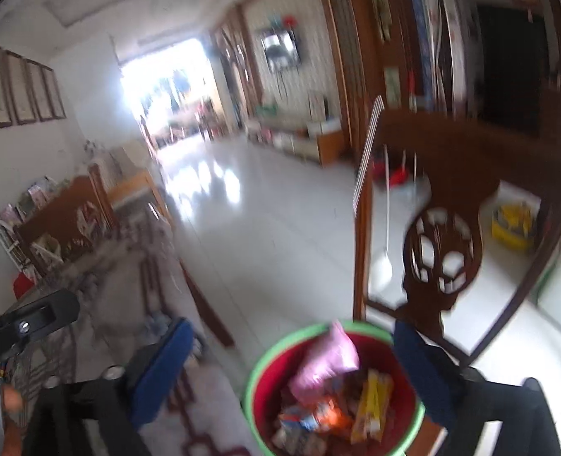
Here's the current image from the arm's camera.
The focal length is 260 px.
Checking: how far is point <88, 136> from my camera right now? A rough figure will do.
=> 104 inches
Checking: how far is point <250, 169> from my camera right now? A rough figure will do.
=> 113 inches
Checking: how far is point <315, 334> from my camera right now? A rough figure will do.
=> 14 inches
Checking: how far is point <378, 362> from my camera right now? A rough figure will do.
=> 14 inches
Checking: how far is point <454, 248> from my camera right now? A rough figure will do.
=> 15 inches
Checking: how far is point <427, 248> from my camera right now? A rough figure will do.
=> 18 inches
